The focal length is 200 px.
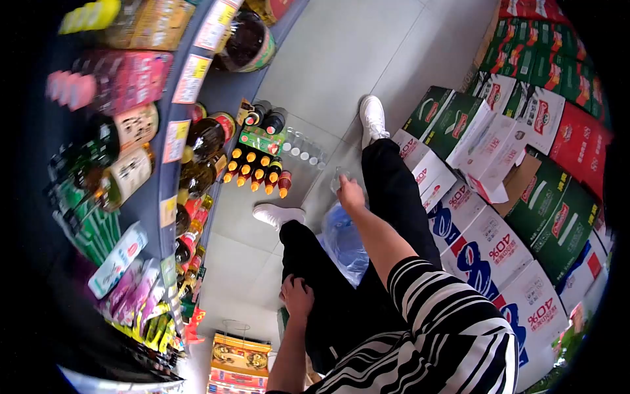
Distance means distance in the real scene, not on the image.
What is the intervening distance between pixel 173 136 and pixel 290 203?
0.77 m

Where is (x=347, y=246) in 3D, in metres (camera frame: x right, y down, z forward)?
(0.141, 0.221, 0.764)

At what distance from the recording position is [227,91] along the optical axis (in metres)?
0.64

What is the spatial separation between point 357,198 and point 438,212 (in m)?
0.41

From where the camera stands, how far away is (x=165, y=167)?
0.27 meters

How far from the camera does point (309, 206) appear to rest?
1.03 m

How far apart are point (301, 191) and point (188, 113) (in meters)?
0.76

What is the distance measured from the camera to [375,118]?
2.377 ft

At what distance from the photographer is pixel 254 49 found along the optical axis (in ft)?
1.09

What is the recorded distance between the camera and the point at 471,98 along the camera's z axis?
690 mm

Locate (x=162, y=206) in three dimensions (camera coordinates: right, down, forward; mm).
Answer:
(-284, 29, 306)

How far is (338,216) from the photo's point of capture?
0.90 m

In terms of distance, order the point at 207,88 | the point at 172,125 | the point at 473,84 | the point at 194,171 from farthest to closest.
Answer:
the point at 473,84 → the point at 207,88 → the point at 194,171 → the point at 172,125

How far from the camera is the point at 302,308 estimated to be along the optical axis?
0.48m

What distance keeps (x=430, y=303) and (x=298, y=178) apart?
0.81m

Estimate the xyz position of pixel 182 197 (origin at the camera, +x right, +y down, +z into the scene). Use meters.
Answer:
(-0.344, 0.017, 0.458)

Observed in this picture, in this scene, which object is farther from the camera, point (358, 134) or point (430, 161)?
point (358, 134)

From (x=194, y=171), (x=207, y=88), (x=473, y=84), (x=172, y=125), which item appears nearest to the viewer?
(x=172, y=125)

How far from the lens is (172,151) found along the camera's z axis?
0.26 m

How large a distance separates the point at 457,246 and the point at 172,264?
91.5cm

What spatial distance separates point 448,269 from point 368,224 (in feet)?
1.41

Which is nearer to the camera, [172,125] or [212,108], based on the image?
[172,125]
